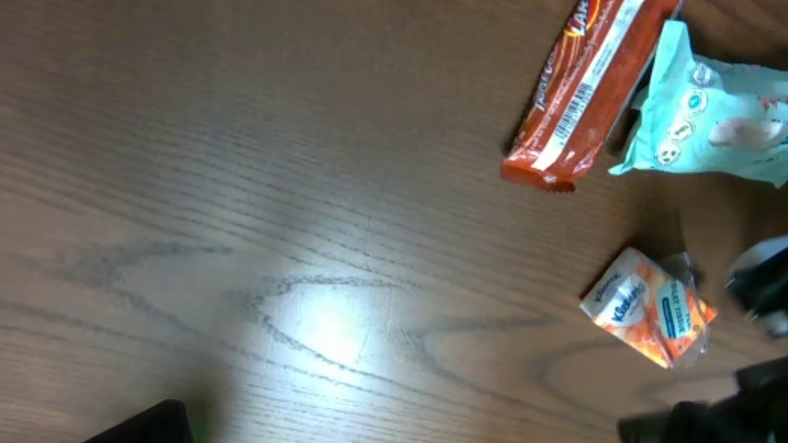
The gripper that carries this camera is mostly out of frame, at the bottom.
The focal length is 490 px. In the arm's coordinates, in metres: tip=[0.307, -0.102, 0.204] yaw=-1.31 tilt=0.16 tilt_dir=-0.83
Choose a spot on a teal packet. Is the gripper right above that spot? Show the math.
Teal packet: at (732, 117)
Going straight down, the gripper lands at: (372, 179)
Offset right in the picture ≈ 0.188 m
Offset up in the picture ≈ 0.041 m
Picture right, in the arm's axes = (cos(yaw), sin(yaw)) = (cos(-1.31), sin(-1.31)) = (0.258, -0.966)
Picture up, in the arm's axes = (-sin(yaw), cos(yaw)) = (0.966, 0.258)
Move = offset right * picture right + offset up * picture up = 0.188 * (0.258, -0.966) + 0.041 * (0.966, 0.258) = (0.088, -0.171) m
Target = tip + move = (0.307, -0.102) + (0.088, -0.171) = (0.395, -0.273) m
Distance to move = sqrt(0.088^2 + (-0.171)^2) = 0.192 m
Lined up (within 0.02 m)? 0.192 >= 0.02, so no
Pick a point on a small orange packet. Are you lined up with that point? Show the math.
Small orange packet: at (639, 301)
Going straight down, the gripper lands at: (372, 179)
Offset right in the picture ≈ 0.165 m
Offset up in the picture ≈ -0.074 m
Picture right, in the arm's axes = (cos(yaw), sin(yaw)) = (cos(-1.31), sin(-1.31)) = (0.258, -0.966)
Picture up, in the arm's axes = (-sin(yaw), cos(yaw)) = (0.966, 0.258)
Move = offset right * picture right + offset up * picture up = 0.165 * (0.258, -0.966) + (-0.074) * (0.966, 0.258) = (-0.029, -0.178) m
Target = tip + move = (0.307, -0.102) + (-0.029, -0.178) = (0.278, -0.280) m
Distance to move = sqrt((-0.029)^2 + (-0.178)^2) = 0.180 m
Lined up (within 0.02 m)? 0.180 >= 0.02, so no
